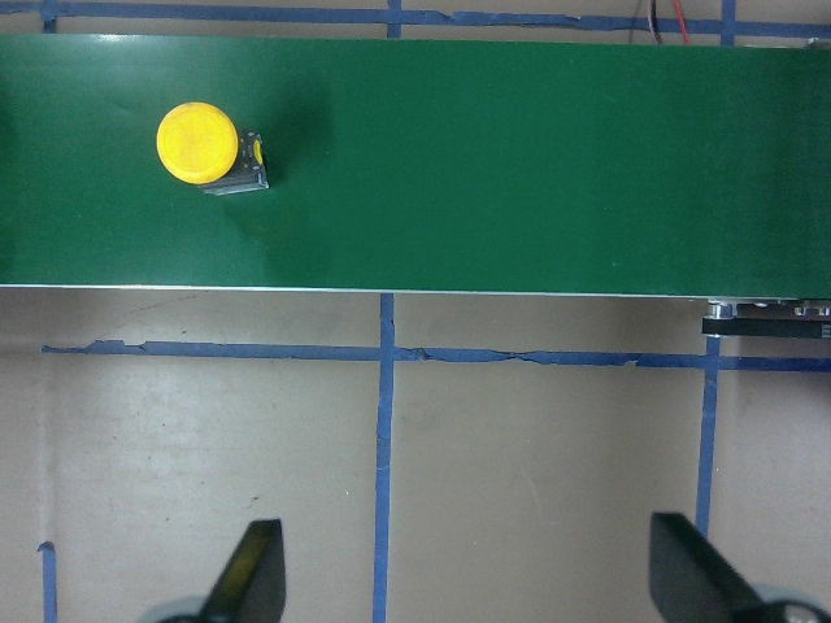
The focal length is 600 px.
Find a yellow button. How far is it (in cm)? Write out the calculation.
Pixel: (198, 142)
Edge pixels: (157, 143), (238, 143)
Size in pixels = 238 - 157 = 81 px
Real size ≈ 4.0 cm
Depth = focal length × real size / size in pixels = 600 × 4.0 / 81 = 29.6 cm
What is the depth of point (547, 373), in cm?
44.2
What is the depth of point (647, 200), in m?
0.361
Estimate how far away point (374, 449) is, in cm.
44.5
